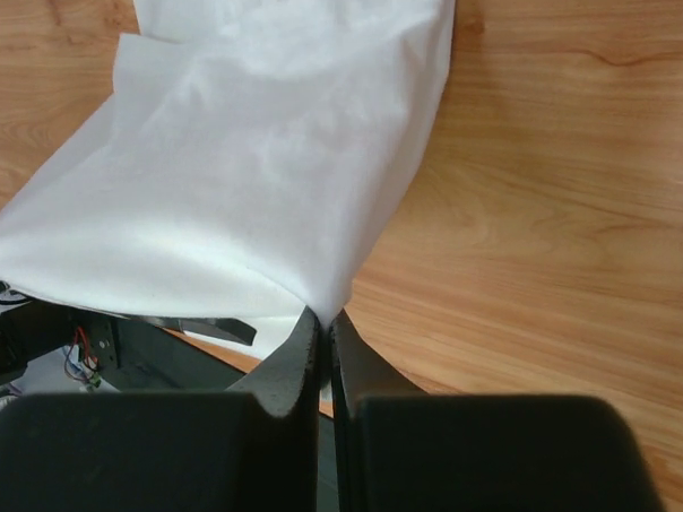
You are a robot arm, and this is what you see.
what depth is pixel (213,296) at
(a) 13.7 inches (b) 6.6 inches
(b)

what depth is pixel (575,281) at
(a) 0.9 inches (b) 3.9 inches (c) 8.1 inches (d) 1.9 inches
(c)

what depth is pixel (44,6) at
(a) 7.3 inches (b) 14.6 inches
(b)

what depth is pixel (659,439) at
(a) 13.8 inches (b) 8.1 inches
(b)

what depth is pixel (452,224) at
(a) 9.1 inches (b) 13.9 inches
(a)

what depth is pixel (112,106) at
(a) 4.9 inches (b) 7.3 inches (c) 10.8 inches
(c)

